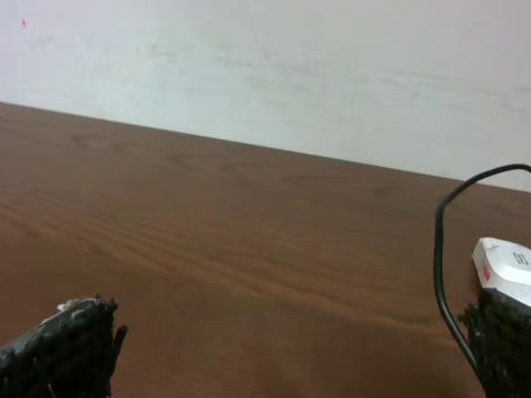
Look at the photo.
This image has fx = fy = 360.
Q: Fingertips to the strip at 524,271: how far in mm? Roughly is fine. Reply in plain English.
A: The separation between the fingertips and the strip at 524,271 measures 303 mm.
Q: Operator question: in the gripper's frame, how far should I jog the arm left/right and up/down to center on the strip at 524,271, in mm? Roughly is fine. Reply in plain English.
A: The sideways and vertical offset from the gripper's axis to the strip at 524,271 is 210 mm to the right and 117 mm down.
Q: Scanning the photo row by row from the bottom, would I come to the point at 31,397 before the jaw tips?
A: Yes.
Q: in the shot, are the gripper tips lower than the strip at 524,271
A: Yes.
